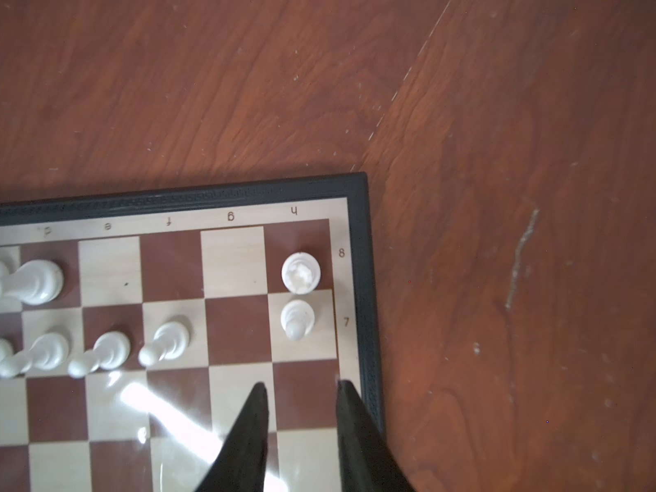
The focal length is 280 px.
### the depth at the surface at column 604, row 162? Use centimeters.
16.2 centimeters

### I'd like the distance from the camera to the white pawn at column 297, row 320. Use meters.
0.133 meters

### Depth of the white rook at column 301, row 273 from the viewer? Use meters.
0.128 meters

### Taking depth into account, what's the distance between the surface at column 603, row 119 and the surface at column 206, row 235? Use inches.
8.6 inches

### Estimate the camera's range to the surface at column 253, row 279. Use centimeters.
13.3 centimeters

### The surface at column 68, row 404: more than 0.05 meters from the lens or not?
yes

